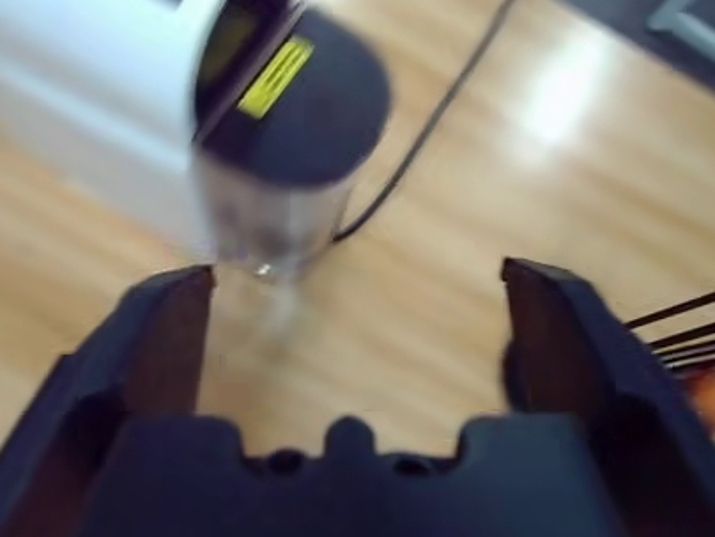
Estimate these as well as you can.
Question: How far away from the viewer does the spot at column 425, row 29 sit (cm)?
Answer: The depth at the spot at column 425, row 29 is 50.5 cm.

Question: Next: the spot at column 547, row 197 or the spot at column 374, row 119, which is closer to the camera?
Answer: Looking at the spot at column 547, row 197 and the spot at column 374, row 119, the camera sits closer to the spot at column 374, row 119.

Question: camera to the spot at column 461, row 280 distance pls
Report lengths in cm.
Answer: The z-distance from the camera to the spot at column 461, row 280 is 42.8 cm.

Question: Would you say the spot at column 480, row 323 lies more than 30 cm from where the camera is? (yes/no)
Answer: yes

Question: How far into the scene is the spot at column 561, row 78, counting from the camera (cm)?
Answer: The spot at column 561, row 78 appears at a camera distance of 51.6 cm.

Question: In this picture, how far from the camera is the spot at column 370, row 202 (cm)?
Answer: The spot at column 370, row 202 is at a depth of 43.5 cm.

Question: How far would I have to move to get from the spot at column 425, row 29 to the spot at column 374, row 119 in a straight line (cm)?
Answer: The direct distance between the spot at column 425, row 29 and the spot at column 374, row 119 works out to 29.2 cm.

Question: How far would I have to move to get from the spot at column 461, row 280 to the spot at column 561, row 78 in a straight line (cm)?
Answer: distance from the spot at column 461, row 280 to the spot at column 561, row 78 is roughly 23.8 cm

